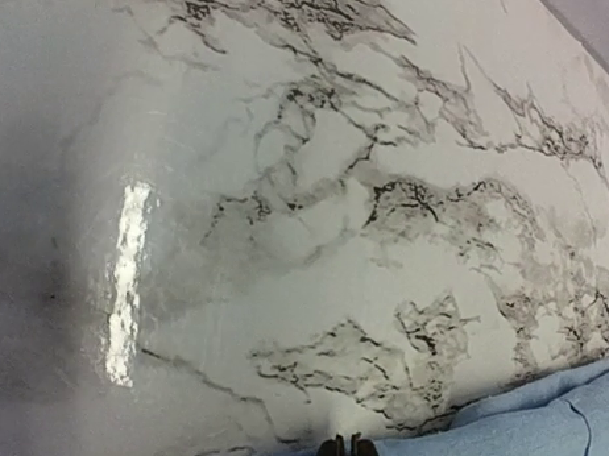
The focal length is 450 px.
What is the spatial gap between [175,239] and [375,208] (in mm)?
51

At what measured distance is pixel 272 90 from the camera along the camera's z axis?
98 millimetres

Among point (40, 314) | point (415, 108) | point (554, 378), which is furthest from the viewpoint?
point (554, 378)

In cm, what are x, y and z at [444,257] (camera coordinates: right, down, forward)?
(4.0, 0.9, 12.4)

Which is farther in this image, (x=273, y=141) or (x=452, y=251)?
(x=452, y=251)

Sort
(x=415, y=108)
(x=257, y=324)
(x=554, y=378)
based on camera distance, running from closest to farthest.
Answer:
(x=257, y=324) → (x=415, y=108) → (x=554, y=378)

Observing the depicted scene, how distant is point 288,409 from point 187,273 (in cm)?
3.8

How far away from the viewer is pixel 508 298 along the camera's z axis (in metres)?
0.140

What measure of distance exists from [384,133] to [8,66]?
0.091 m

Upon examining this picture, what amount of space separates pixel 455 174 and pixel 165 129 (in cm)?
8.5

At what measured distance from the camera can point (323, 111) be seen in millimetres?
105

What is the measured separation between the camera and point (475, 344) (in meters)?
0.129

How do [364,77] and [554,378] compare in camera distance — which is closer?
[364,77]

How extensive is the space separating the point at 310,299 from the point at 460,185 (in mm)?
62

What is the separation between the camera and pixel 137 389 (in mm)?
79

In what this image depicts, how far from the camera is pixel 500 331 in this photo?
0.449 ft

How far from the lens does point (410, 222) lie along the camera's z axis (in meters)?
0.118

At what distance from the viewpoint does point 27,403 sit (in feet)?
0.222

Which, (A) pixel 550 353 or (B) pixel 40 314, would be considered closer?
(B) pixel 40 314

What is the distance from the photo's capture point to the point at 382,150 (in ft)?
0.373

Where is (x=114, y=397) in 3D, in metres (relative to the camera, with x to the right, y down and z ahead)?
(-0.037, 0.032, 0.077)

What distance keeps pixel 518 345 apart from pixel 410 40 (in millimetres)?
111

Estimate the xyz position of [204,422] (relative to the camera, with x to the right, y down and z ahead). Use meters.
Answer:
(-0.021, 0.040, 0.085)
